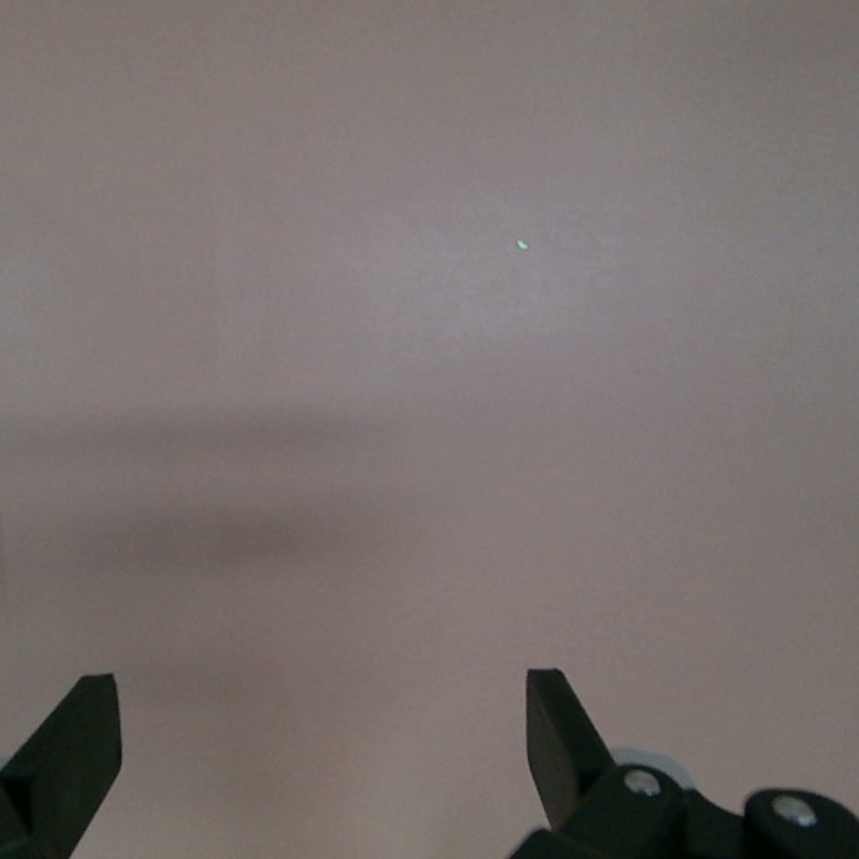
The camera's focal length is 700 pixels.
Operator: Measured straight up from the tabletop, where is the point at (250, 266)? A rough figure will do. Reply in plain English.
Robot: Measured up from the tabletop, the point at (250, 266) is at 0 cm.
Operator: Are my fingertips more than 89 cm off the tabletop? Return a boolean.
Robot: false
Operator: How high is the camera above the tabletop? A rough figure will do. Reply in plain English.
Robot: The camera is 59 cm above the tabletop.
